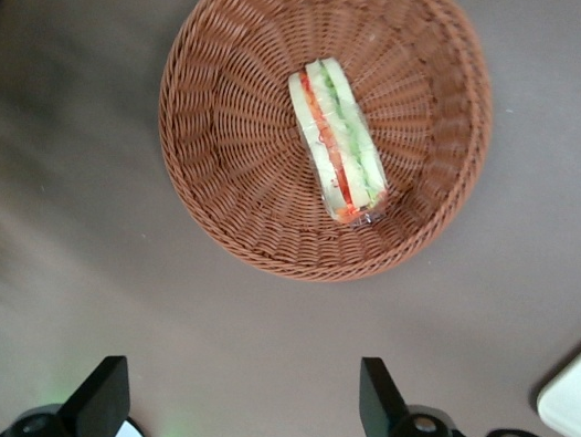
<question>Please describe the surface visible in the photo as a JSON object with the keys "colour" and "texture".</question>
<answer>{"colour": "grey", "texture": "smooth"}</answer>
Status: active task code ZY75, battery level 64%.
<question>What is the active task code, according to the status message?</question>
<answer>ZY75</answer>
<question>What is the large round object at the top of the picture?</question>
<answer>It is a brown wicker basket.</answer>
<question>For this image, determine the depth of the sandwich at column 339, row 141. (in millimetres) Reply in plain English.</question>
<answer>I'd say 342 mm.</answer>
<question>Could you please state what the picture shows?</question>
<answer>The picture shows a wrapped sandwich lying in a round woven basket on a grey surface, with two black gripper fingers at the lower edge.</answer>
